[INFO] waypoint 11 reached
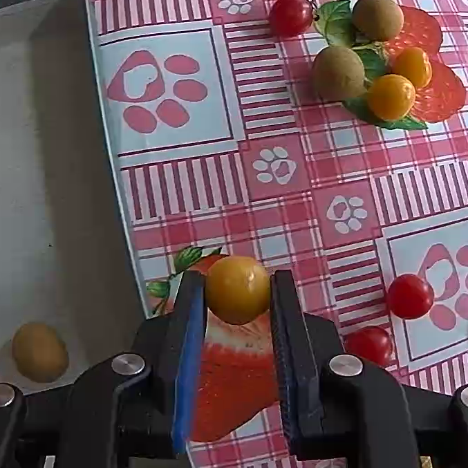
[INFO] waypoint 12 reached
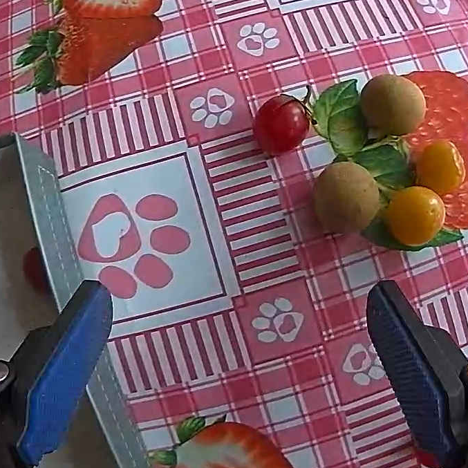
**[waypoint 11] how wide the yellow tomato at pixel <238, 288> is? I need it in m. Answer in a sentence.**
The yellow tomato at pixel <238, 288> is approximately 0.017 meters in width.

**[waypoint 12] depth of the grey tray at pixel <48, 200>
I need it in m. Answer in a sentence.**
Seen from the camera, the grey tray at pixel <48, 200> lies at a depth of 0.156 meters.

